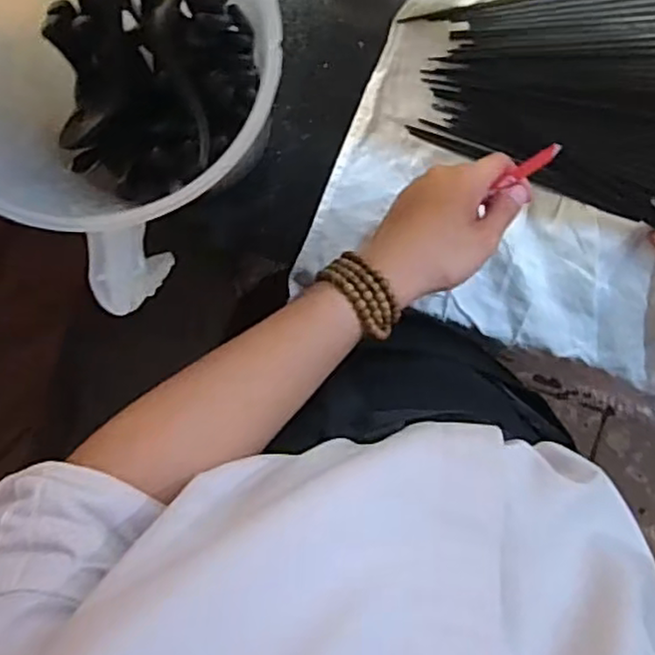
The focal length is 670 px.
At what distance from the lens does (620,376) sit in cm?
58.2

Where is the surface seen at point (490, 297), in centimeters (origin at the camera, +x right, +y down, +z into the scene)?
(14.1, -2.9, 56.5)

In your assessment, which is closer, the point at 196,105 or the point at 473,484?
the point at 473,484

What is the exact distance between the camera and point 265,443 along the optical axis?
41.8cm

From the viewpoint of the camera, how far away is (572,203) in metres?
0.551

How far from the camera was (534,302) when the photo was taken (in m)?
0.560

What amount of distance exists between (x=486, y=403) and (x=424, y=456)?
0.512 feet

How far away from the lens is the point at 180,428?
15.17 inches

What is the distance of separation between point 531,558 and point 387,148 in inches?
13.18

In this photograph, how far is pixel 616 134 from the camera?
54.8 cm

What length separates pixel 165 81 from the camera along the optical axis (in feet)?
1.324

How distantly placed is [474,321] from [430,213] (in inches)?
6.12

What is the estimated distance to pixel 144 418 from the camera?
1.283ft

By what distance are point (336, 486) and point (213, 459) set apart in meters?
0.091

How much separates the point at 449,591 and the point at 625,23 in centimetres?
48.4

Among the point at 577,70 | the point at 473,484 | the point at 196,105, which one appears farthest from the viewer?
the point at 577,70

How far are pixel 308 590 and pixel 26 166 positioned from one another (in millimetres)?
261

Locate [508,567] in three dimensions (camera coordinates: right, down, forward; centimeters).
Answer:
(8.4, 10.4, 32.5)

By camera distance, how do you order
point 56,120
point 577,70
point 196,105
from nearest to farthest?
point 196,105 → point 56,120 → point 577,70

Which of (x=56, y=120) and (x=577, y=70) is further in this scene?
(x=577, y=70)

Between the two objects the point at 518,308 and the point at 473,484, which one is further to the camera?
the point at 518,308

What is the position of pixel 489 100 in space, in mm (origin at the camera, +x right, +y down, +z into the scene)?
(140, -198, 540)

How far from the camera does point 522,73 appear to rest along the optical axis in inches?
21.13
